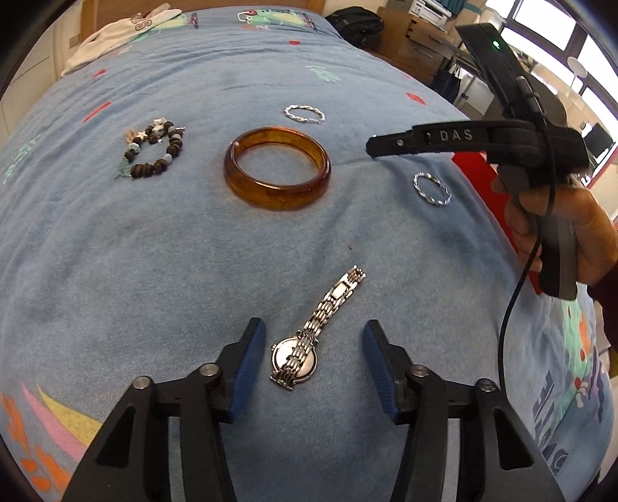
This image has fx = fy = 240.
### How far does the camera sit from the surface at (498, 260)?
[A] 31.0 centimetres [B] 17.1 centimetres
B

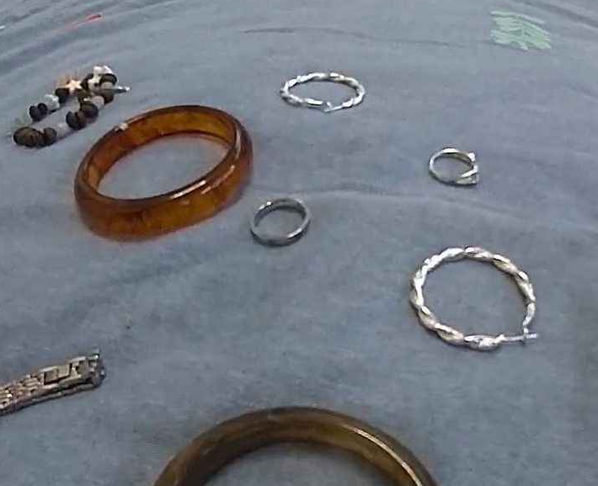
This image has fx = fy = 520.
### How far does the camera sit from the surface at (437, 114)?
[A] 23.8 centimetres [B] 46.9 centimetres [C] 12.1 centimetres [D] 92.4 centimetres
A

